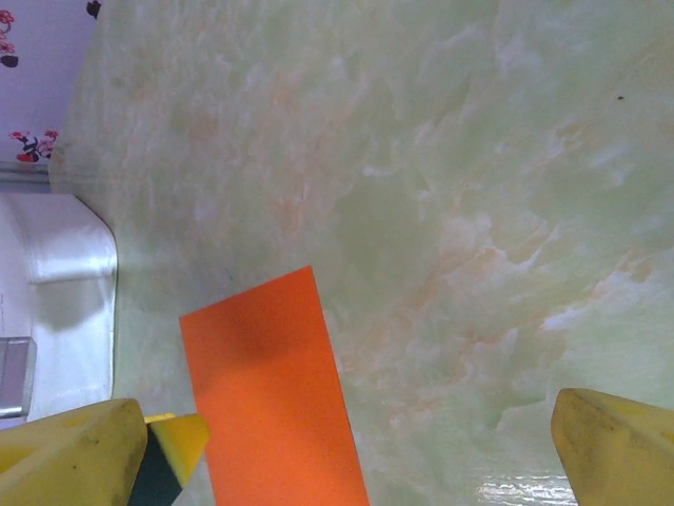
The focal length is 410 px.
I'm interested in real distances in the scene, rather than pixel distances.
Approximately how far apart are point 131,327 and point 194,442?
1.003ft

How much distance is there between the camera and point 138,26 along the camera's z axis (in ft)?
1.306

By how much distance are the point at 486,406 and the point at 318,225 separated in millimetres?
128

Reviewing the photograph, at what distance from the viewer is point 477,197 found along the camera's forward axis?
0.557 feet

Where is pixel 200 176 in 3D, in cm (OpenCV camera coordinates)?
(-11.3, -6.2, 33.1)

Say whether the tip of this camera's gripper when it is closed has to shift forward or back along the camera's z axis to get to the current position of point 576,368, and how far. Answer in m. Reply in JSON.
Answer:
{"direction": "forward", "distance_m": 0.055}

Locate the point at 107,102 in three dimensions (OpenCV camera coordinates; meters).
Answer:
(-0.272, -0.177, 0.475)

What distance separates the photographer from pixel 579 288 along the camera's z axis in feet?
0.477

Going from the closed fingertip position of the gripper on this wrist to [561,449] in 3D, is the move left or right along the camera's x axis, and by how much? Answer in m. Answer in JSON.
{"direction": "right", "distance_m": 0.048}

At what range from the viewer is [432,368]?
19.1 centimetres

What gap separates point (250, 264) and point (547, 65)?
0.702 ft

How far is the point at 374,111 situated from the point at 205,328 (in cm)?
23.4

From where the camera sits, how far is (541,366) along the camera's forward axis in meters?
0.157

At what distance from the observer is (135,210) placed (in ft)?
1.434

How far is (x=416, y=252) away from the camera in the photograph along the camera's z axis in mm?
193

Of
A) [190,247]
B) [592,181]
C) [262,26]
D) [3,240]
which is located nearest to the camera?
[592,181]

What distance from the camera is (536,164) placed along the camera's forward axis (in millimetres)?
153

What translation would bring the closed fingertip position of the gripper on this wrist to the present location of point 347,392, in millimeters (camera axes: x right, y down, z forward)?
(2, 42, 140)

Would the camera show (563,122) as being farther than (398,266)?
No

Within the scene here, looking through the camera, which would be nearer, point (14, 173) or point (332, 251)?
point (332, 251)

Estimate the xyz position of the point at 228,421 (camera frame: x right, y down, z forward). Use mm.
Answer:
(-91, 135, 330)

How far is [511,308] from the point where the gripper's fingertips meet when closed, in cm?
9.8

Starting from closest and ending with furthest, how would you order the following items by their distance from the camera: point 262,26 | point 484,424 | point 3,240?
point 484,424
point 262,26
point 3,240

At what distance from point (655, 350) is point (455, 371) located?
0.247ft

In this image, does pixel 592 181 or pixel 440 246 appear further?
pixel 440 246

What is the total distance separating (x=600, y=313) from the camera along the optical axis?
0.464 feet

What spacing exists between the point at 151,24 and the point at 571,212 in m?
0.399
